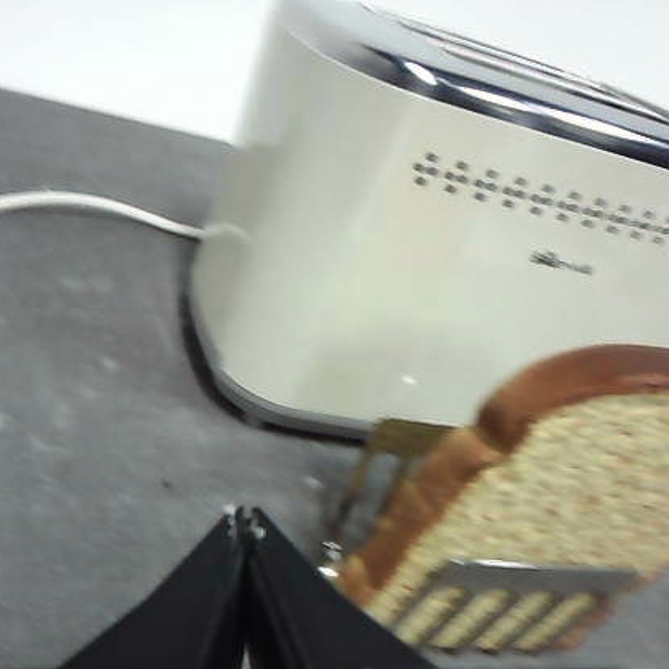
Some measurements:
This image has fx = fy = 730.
**Question:** To keep clear of the toaster, which way should the gripper head, right or left, from the camera's view?
**Answer:** left

**Question:** After a vertical cut through the gripper's center, which piece, left or right, should I keep to hold on to the toaster?
**Answer:** right

